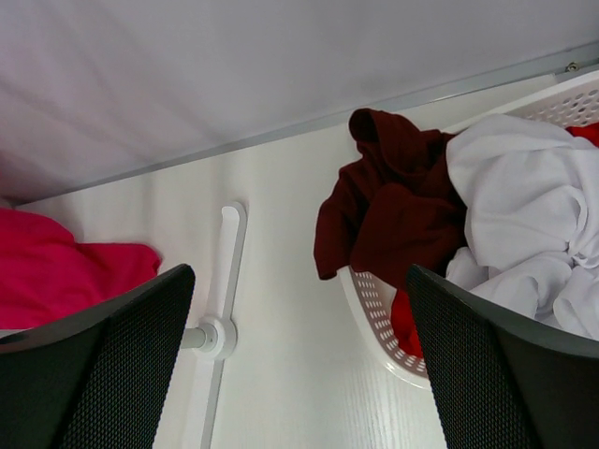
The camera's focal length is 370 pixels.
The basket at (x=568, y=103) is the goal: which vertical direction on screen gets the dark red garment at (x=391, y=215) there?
Up
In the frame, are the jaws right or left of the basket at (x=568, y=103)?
Left
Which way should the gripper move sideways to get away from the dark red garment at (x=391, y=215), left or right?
Left
